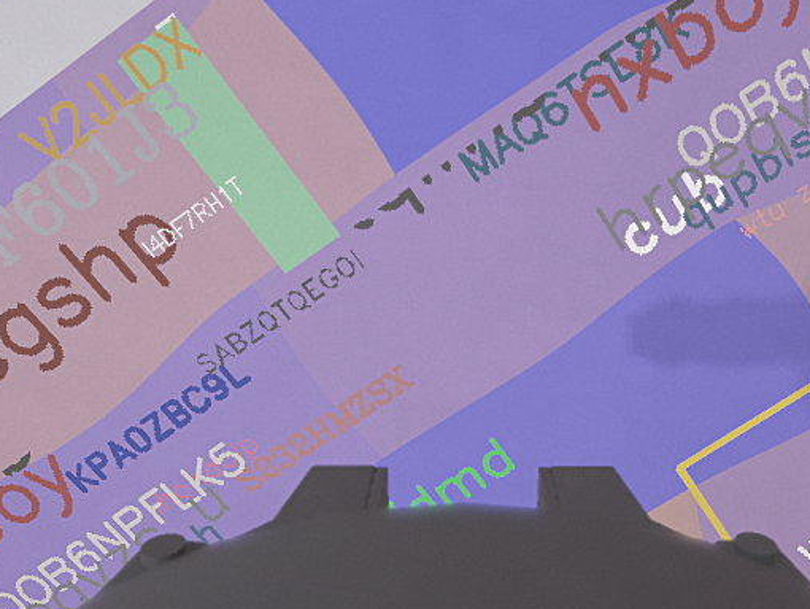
Using the camera on my hand, how far up or down is the surface at [799, 108] from where I point?
Up: 5.5 centimetres

The surface at [799, 108] is how far from the camera?
~16.8 centimetres

Range to the surface at [32, 422]?
~17.7 centimetres

